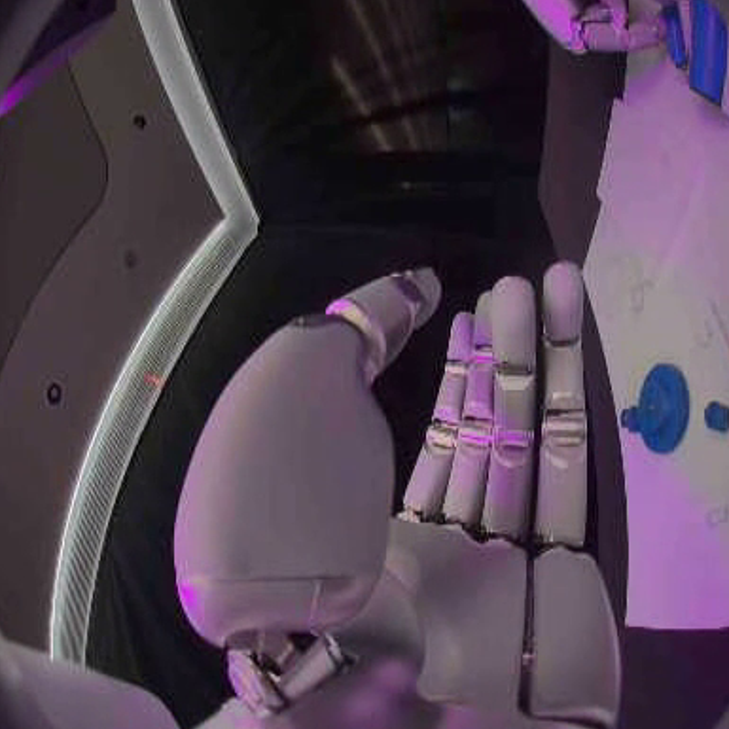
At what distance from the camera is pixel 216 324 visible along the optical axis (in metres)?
1.128

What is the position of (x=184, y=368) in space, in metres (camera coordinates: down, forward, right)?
(0.009, 1.095, -0.876)

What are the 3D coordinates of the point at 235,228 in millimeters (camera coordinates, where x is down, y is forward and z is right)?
(-621, 1315, -744)

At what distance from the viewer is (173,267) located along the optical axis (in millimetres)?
1131

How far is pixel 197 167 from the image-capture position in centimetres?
106.6

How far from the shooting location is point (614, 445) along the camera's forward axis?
0.691 feet

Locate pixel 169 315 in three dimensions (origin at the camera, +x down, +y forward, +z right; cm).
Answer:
(-20.3, 110.5, -99.4)

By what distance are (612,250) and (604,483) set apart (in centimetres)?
24.1

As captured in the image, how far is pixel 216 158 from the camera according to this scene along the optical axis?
43.34 inches

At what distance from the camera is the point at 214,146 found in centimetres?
106.8

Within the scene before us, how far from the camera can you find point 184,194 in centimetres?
106.5

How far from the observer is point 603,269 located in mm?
248

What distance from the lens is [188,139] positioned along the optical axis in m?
0.962
